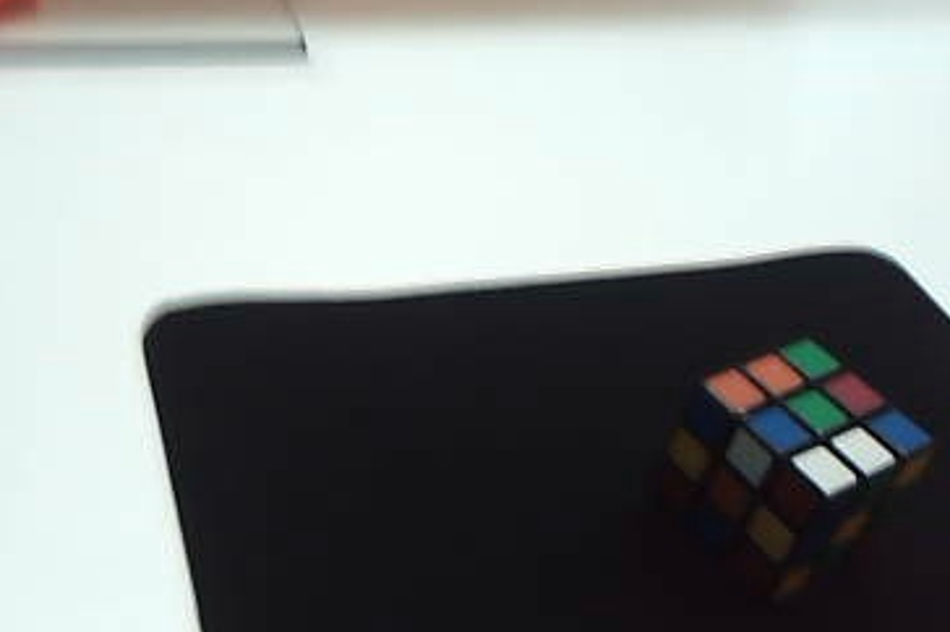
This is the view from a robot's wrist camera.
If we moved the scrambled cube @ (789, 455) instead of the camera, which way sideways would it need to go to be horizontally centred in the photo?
left
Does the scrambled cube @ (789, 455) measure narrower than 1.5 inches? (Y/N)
N
